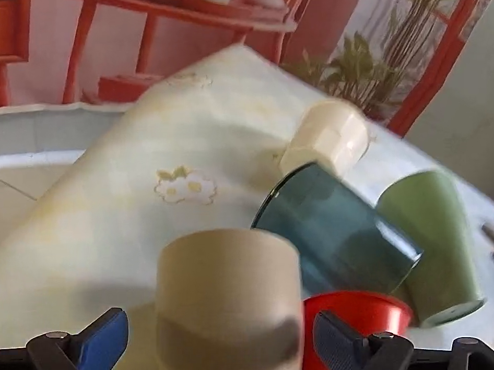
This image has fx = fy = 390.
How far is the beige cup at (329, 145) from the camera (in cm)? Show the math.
Physical span ≈ 5.4 cm
Opposite edges: (297, 128), (358, 160)
Span in pixels = sqrt((358 - 297)^2 + (160 - 128)^2) = 69 px
Distance = focal length * physical span / span in pixels = 390 * 5.4 / 69 = 30.5 cm
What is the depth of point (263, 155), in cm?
32.4
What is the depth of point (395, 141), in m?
0.433
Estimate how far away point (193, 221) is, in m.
0.255
